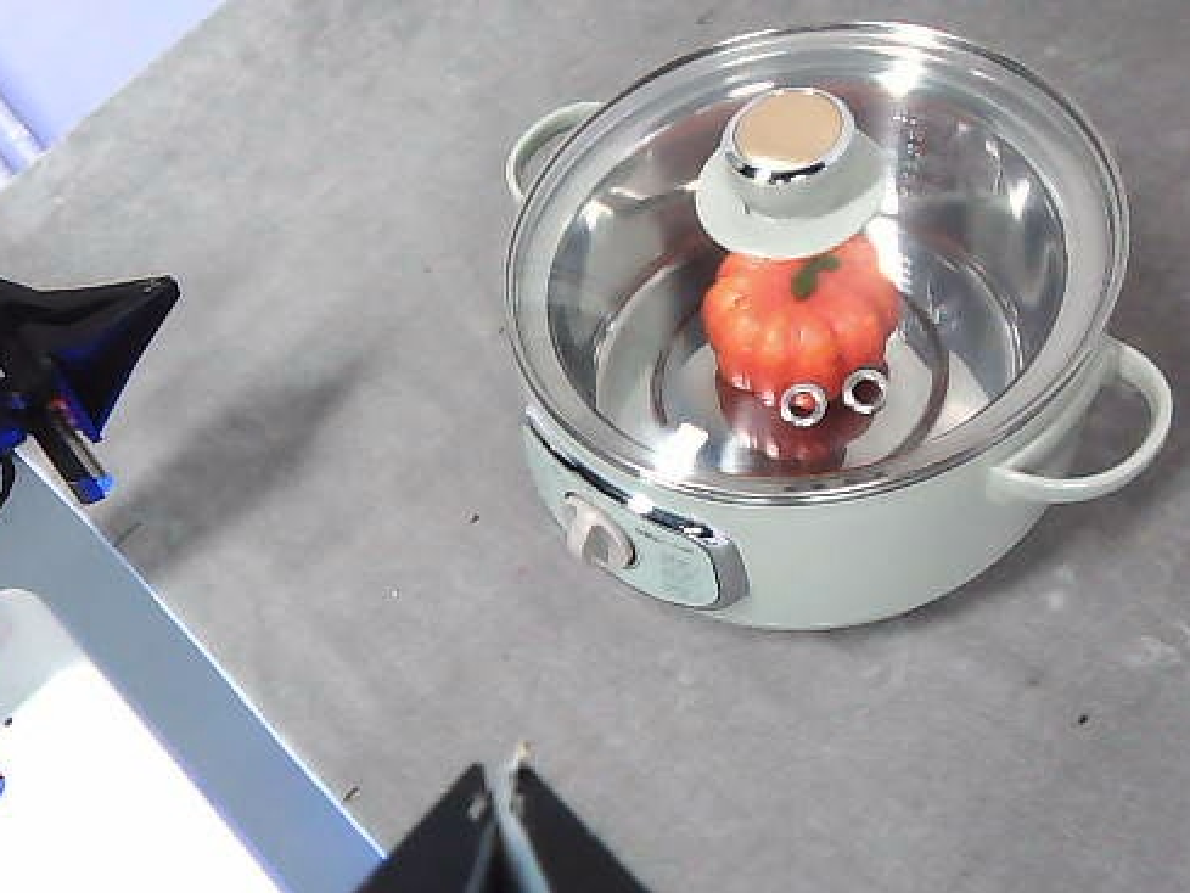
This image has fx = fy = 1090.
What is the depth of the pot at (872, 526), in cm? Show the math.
Physical size ≈ 22.9 cm
Edges: (523, 394), (1128, 254)
Apparent size = √((1128 - 523)² + (394 - 254)²) = 621 px
Distance = focal length × physical size / apparent size = 1090 × 22.9 / 621 = 40.2 cm
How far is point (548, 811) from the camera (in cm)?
11.5
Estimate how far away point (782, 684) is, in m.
0.51
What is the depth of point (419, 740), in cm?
53.8
